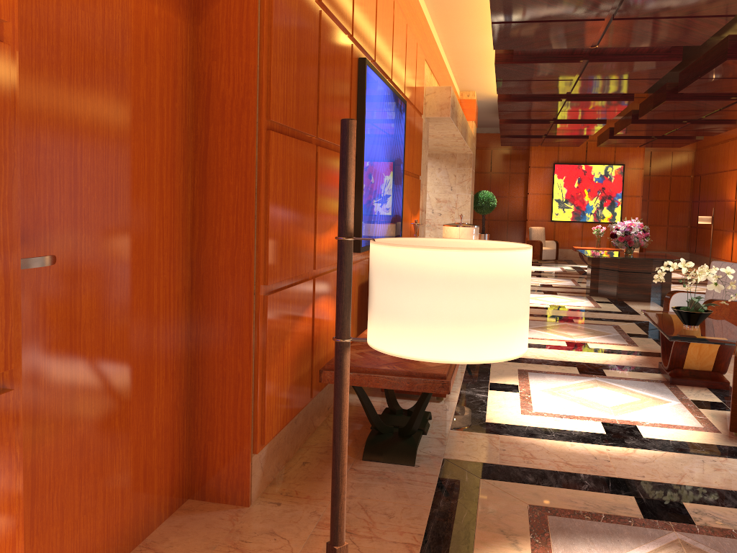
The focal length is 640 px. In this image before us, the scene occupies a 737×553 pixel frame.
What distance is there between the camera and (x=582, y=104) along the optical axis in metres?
10.7

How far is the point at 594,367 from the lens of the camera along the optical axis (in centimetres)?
611

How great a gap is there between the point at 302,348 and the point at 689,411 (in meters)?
3.11

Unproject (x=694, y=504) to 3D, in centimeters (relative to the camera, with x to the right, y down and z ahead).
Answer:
(169, 131, 330)

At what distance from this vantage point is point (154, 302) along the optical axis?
280 cm

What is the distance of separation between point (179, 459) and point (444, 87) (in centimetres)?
694

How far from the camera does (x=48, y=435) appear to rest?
85.7 inches

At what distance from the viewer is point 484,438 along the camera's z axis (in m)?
4.15

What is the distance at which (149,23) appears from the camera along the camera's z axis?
8.75ft

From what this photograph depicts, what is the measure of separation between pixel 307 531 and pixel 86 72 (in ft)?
7.07

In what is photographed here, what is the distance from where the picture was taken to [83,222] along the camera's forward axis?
7.58 feet

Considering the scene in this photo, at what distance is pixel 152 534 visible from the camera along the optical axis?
9.37ft

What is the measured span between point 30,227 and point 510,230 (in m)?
20.4

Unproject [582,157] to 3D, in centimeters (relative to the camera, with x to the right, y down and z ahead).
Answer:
(632, -276, 1884)

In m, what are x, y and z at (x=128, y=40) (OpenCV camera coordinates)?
(-0.95, -0.83, 2.53)

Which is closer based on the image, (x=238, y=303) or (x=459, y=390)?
(x=238, y=303)

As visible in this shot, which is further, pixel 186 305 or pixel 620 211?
pixel 620 211

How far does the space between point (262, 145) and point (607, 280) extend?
30.4ft

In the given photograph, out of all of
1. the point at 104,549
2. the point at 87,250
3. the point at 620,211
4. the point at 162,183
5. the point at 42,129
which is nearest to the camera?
the point at 42,129

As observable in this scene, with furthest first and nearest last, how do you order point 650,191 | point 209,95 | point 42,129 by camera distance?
point 650,191 → point 209,95 → point 42,129

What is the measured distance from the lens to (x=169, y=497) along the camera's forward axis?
3009 mm

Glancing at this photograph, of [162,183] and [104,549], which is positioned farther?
[162,183]

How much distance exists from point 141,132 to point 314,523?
193cm
